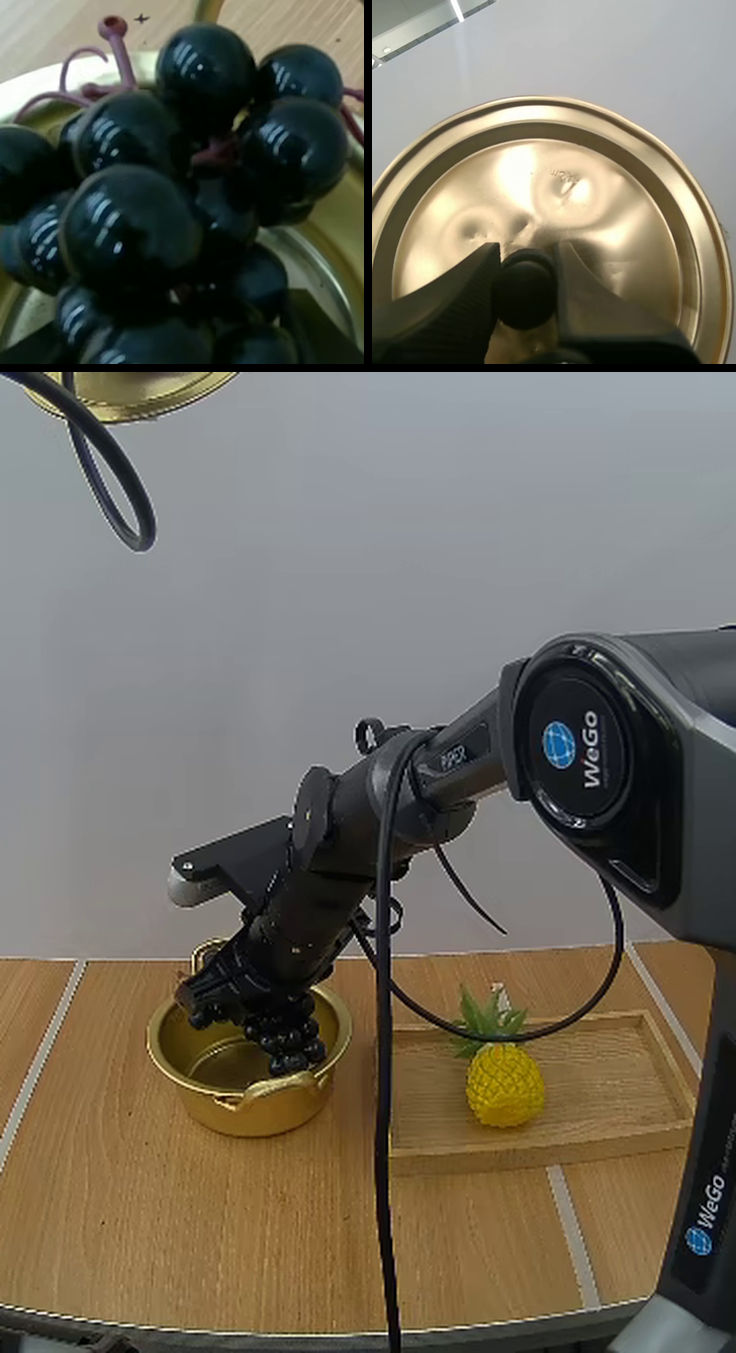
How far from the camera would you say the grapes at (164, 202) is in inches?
It's about 3.2 inches away.
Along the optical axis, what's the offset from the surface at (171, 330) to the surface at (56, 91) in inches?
Approximately 2.4 inches.
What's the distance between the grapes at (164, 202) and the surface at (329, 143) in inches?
Just about 1.1 inches.
